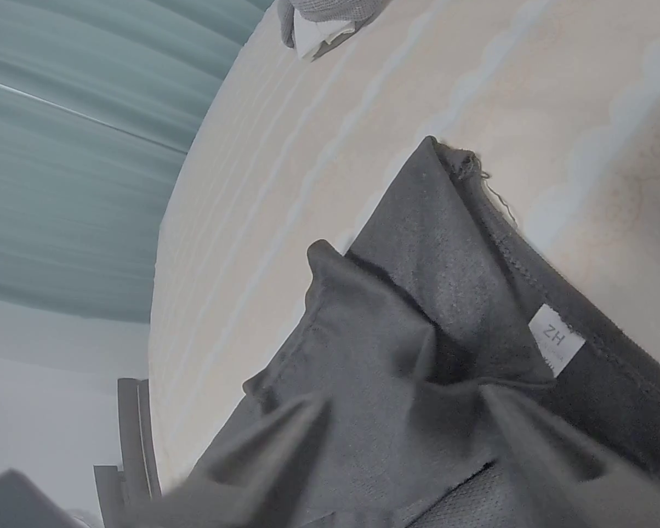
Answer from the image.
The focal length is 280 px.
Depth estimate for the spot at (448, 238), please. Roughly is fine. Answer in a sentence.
The depth is 4 inches.
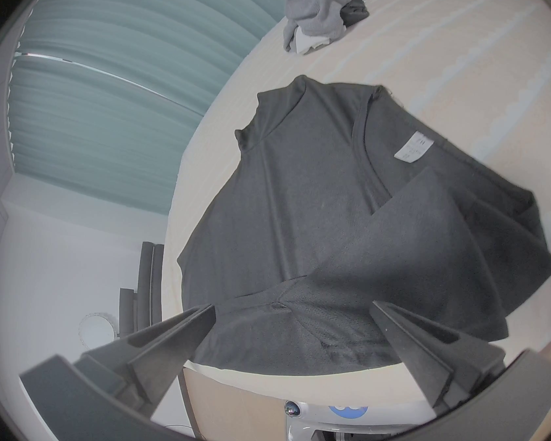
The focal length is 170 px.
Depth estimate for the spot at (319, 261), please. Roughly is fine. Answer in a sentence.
The depth is 6 inches.
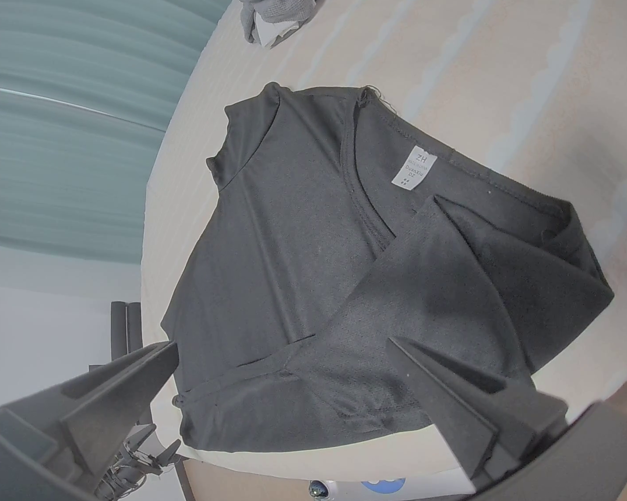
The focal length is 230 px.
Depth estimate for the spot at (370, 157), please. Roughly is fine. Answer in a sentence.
The depth is 7 inches.
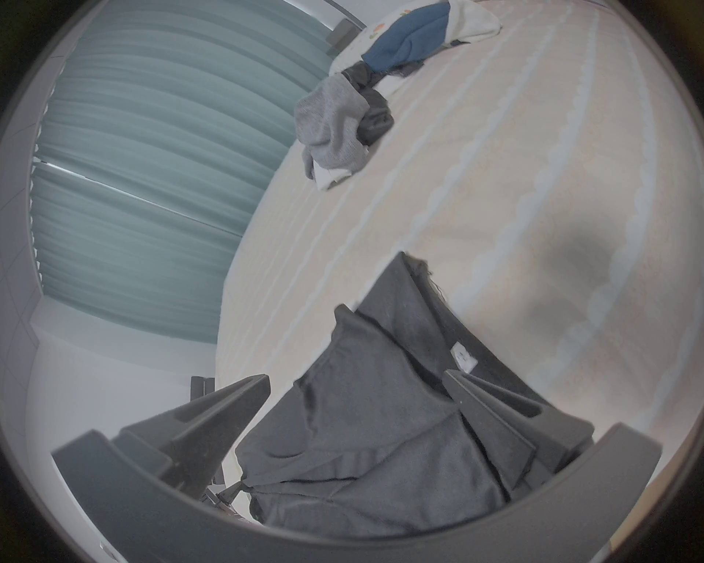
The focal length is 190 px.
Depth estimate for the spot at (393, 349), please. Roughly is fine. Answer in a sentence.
The depth is 6 inches.
